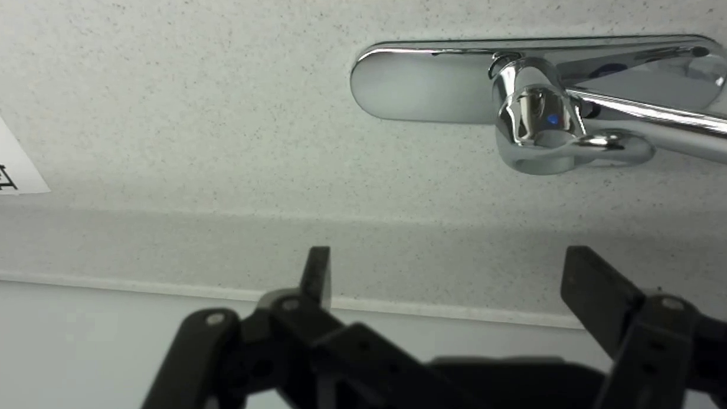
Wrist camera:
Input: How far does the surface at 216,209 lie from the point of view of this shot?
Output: Estimated at 44.2 cm.
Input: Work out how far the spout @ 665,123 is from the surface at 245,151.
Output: It comes to 31.4 cm.
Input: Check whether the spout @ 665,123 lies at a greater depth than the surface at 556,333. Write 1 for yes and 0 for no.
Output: 0
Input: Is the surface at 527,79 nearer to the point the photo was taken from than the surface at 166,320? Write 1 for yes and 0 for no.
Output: 1
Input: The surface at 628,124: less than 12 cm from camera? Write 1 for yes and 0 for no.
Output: 0
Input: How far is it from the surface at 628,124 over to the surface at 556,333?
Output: Approximately 16.4 cm.
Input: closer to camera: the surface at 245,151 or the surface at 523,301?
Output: The surface at 523,301, it seems.
